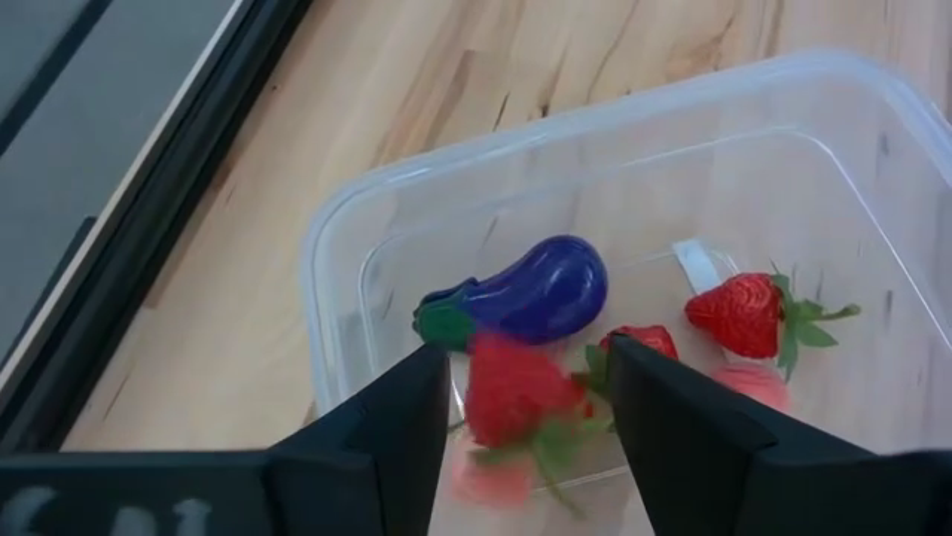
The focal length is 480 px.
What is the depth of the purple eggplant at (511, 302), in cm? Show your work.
Actual span ≈ 2.9 cm
Endpoints: (498, 274), (531, 345)
Span in pixels = √((531 - 498)² + (345 - 274)²) = 78 px
Distance from the camera = focal length × actual span / span in pixels = 480 × 2.9 / 78 = 17.8 cm
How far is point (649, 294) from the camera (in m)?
0.205
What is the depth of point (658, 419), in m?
0.080
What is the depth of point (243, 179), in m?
0.239
